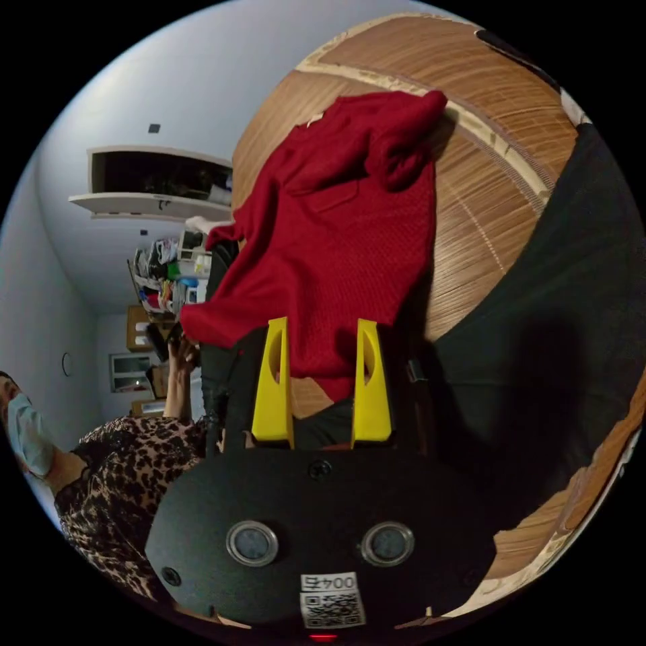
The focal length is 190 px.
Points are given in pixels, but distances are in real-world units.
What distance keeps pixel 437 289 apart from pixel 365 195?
0.604 feet

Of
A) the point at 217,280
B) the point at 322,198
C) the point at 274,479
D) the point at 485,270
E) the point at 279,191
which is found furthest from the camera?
the point at 217,280

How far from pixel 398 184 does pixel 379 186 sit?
36 millimetres

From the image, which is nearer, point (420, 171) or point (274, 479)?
point (274, 479)

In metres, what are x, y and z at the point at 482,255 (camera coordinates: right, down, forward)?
(0.176, -0.080, 0.154)

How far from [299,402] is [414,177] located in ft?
1.624

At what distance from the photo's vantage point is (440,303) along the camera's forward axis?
198 millimetres

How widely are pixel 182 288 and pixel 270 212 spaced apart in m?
2.651

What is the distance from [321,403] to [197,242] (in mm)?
2886

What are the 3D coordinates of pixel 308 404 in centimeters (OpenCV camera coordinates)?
(-3.7, 17.8, 41.2)

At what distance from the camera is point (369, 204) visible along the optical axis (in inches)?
9.64

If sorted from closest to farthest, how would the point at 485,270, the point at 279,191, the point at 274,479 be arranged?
the point at 274,479, the point at 485,270, the point at 279,191

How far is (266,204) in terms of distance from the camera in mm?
409

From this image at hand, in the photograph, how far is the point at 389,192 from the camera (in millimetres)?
217

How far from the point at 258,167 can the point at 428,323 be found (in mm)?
849

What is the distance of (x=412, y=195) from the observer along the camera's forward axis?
0.195 meters

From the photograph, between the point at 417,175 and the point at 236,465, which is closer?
the point at 236,465

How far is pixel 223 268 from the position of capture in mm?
652

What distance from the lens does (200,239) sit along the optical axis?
2164mm

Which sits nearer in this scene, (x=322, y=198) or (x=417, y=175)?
(x=417, y=175)

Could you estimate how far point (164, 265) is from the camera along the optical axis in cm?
202.0

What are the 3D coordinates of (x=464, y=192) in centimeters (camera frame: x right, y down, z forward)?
(17.0, -16.4, 15.2)

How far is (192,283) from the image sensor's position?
7.441 feet
